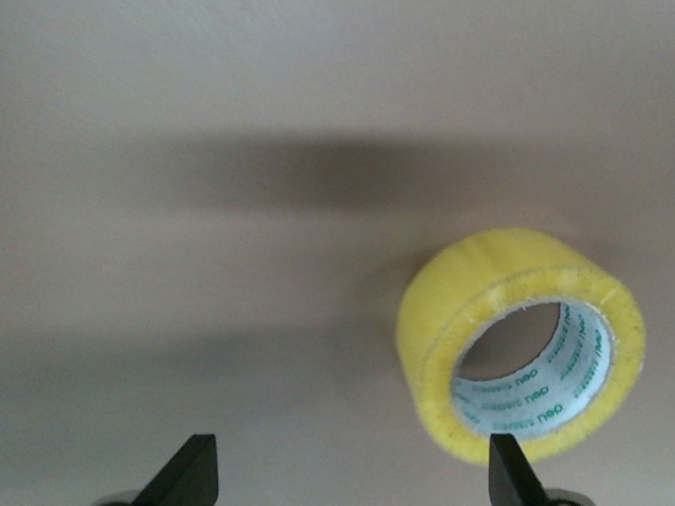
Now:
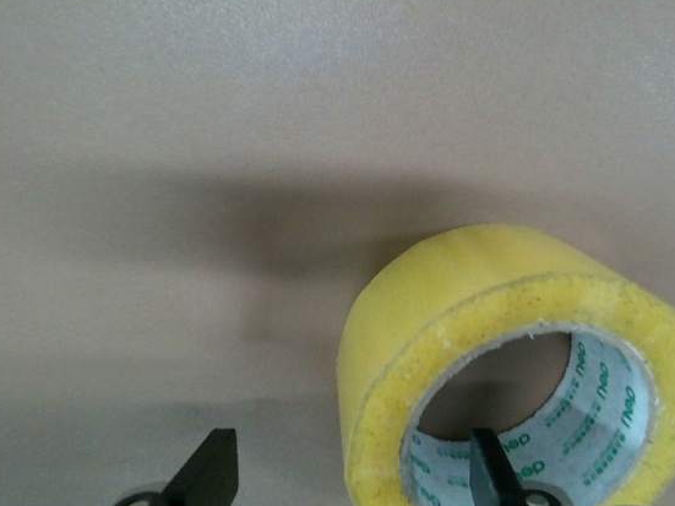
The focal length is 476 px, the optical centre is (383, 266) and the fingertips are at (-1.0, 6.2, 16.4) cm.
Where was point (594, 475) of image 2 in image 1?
[581, 391]
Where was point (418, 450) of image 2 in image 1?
[459, 389]
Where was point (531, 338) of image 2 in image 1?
[523, 309]
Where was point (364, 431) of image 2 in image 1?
[425, 379]
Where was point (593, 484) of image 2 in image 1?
[580, 396]
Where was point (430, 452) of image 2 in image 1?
[468, 389]
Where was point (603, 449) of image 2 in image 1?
[585, 372]
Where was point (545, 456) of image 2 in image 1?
[548, 382]
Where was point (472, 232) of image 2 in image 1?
[480, 237]
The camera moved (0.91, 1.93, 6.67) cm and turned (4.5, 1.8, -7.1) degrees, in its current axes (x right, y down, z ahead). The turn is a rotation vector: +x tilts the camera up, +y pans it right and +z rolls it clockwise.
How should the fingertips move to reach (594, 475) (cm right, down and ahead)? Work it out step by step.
In image 1: (581, 391)
Lens distortion: small
Without the rotation = (581, 391) rotated by (-4.5, -1.8, 7.1) degrees = (549, 453)
Parallax in x = 549 − 594 = -45 px
Pixels from centre = 549 − 383 = 166 px
Depth = (focal length × move right − pixels from centre × move ahead) / parallax = (476 × 0.91 − 166 × 6.67) / (-45) = (433.16 − 1107.22) / (-45) = -674.06 / (-45) = 15.0 cm
Right of the camera = (x − centre x) × depth / focal length = (594 − 383) × 15.0 / 476 = 6.6 cm
Down from the camera = (y − centre y) × depth / focal length = (475 − 266) × 15.0 / 476 = 6.6 cm
Offset = (right, down, depth) − fingertips = (6.6, 6.6, 15.0) − (-1.0, 6.2, 16.4) = (7.6, 0.4, -1.4) cm
Between the fingers? no
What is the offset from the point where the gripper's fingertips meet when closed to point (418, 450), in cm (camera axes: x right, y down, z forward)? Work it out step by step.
In image 1: (459, 389)
Lens distortion: small
Without the rotation = (459, 389) rotated by (-4.5, -1.8, 7.1) degrees = (427, 437)
Parallax in y = 437 − 450 = -13 px
Pixels from centre = 437 − 266 = 171 px
Depth = (focal length × move down − pixels from centre × move ahead) / parallax = (476 × 1.93 − 171 × 6.67) / (-13) = (918.68 − 1140.57) / (-13) = -221.89 / (-13) = 17.1 cm
Right of the camera = (x − centre x) × depth / focal length = (418 − 383) × 17.1 / 476 = 1.3 cm
Down from the camera = (y − centre y) × depth / focal length = (450 − 266) × 17.1 / 476 = 6.6 cm
Offset = (right, down, depth) − fingertips = (1.3, 6.6, 17.1) − (-1.0, 6.2, 16.4) = (2.3, 0.4, 0.7) cm
Between the fingers? maybe
